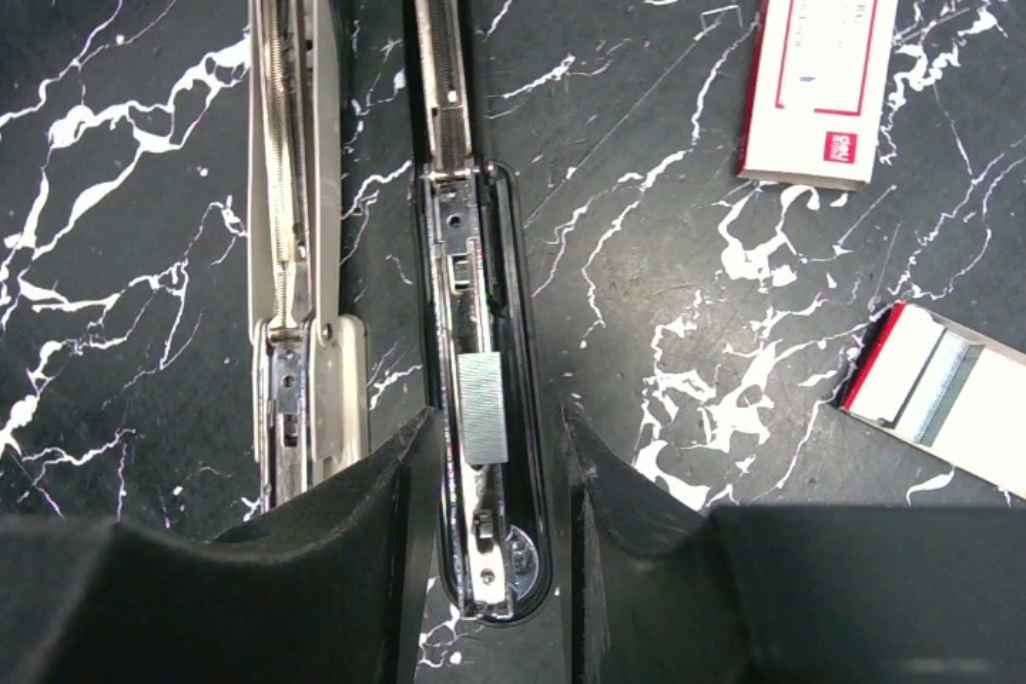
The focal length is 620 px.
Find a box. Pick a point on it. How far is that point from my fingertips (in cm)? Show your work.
Where the fingertips would meet: at (494, 421), depth: about 14.9 cm
Box: at (821, 53), depth: about 19.2 cm
Ahead = object depth - fingertip depth = 19.2 - 14.9 = 4.3 cm
Right of the fingertips: about 10.0 cm
Down from the fingertips: about -11.0 cm
Straight-line distance = sqrt(ahead^2 + right^2 + down^2) = sqrt(4.3^2 + 10.0^2 + (-11.0)^2) = 15.5 cm
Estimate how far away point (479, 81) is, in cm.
19.2
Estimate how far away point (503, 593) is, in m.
0.185
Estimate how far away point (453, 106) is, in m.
0.187
